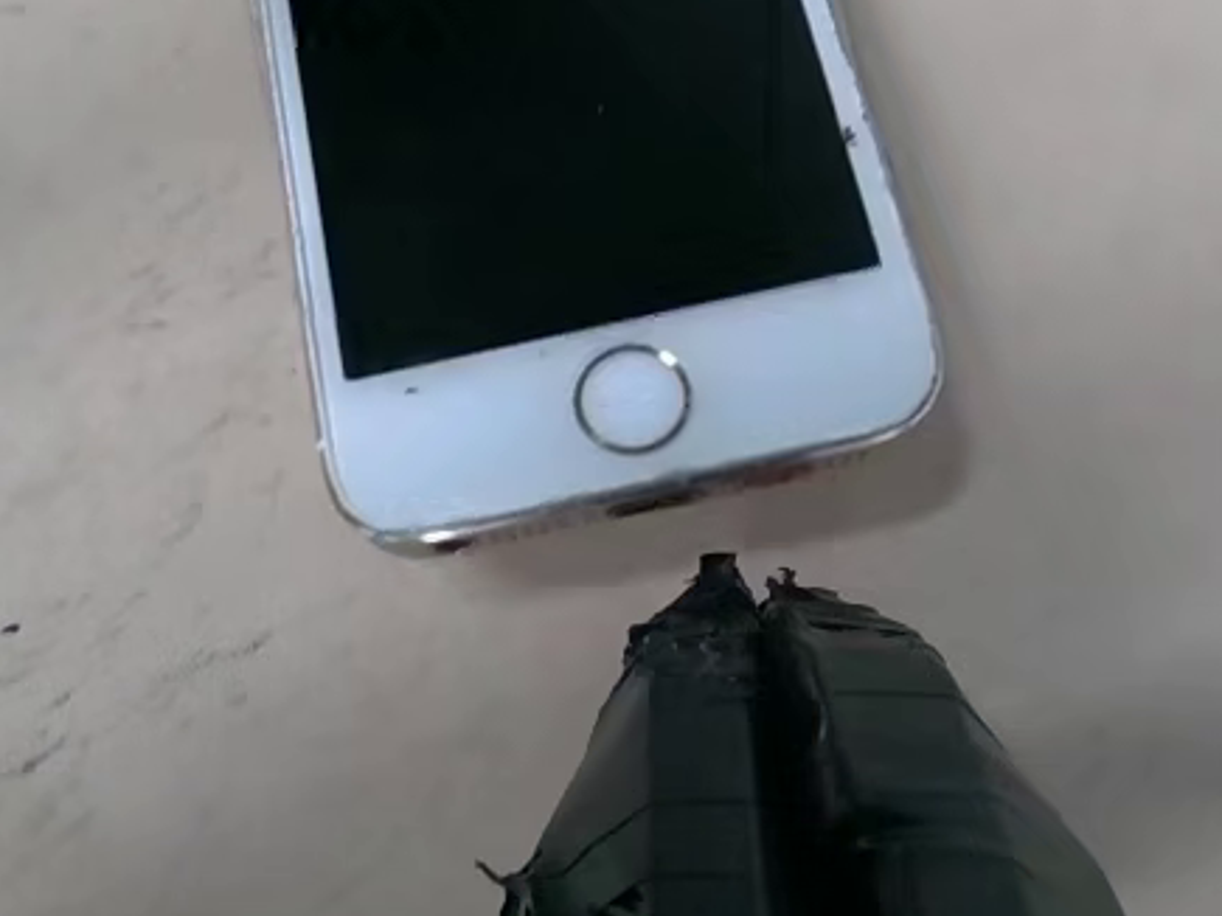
So how far is the white smartphone seen at 608,262 from the home button seen at 633,400 in cm? Leave out the unit. 1.4
Let's figure out how wide the home button seen at 633,400 is. (in cm) Leave out the unit. 1.0
What's the distance from my viewpoint to the home button seen at 633,400 in cm? Leave out the unit. 10.4
